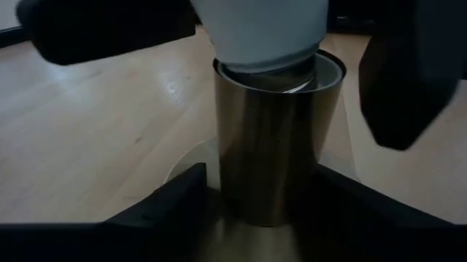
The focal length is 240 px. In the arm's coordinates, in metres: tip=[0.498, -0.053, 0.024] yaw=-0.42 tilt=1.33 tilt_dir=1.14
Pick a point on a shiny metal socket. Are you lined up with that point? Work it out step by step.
Shiny metal socket: pixel (277, 138)
Spot straight below the gripper: (253, 206)
Error right in the picture ~ 0.002 m
Error up in the picture ~ -0.019 m (as if seen from straight overhead; perspective puts the point's pixel above the landing spot)
Picture right, in the arm's axes = (cos(yaw), sin(yaw)) = (cos(-0.42), sin(-0.42)) = (0.913, -0.408)
Picture up, in the arm's axes = (-sin(yaw), cos(yaw)) = (0.408, 0.913)
Move = error right * picture right + error up * picture up = 0.002 * (0.913, -0.408) + (-0.019) * (0.408, 0.913) = (-0.006, -0.018) m
Target = tip + move = (0.498, -0.053) + (-0.006, -0.018) = (0.492, -0.071) m
Distance to move = sqrt((-0.006)**2 + (-0.018)**2) = 0.019 m
Lined up (within 0.02 m)? 0.019 < 0.02, so yes
